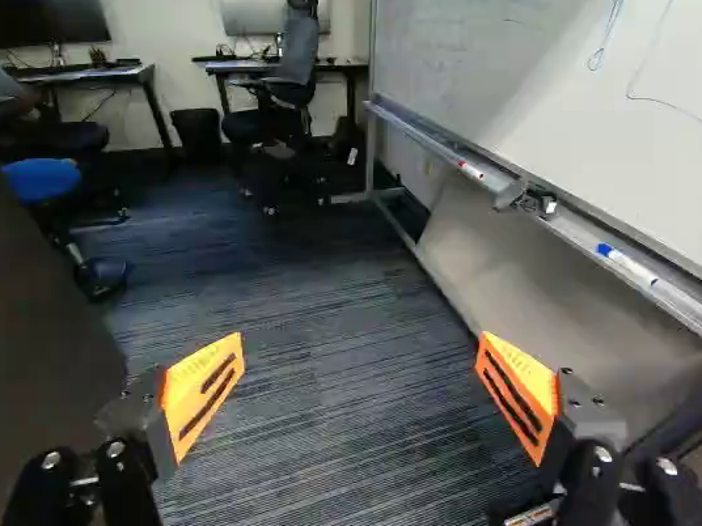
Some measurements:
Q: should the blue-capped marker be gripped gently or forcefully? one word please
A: gently
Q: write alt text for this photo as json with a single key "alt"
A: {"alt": "an open gripper with orange fingers over a dark striped carpet, with a whiteboard on the right and desks and chairs in the back"}
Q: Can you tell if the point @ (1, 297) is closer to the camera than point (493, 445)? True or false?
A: True
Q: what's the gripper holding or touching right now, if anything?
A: it isn't holding anything, the fingers are open and empty.
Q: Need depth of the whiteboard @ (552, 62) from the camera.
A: Approx. 71.3 cm
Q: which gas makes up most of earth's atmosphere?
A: nitrogen
